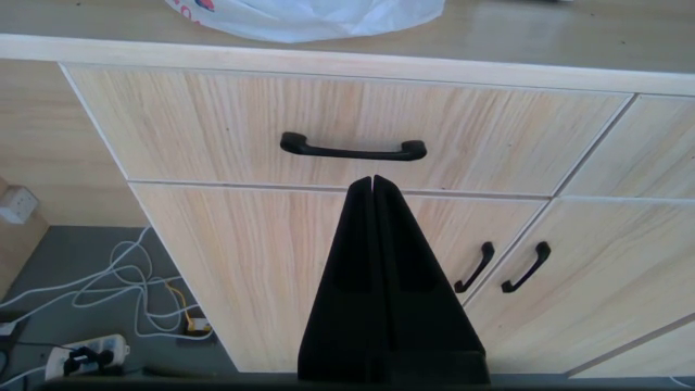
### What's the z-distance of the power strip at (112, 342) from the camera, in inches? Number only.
38.5

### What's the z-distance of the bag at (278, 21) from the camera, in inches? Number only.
9.1

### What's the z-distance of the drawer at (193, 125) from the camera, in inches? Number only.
10.5

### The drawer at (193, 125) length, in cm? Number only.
37.9

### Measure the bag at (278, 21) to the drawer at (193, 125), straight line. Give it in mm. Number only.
99

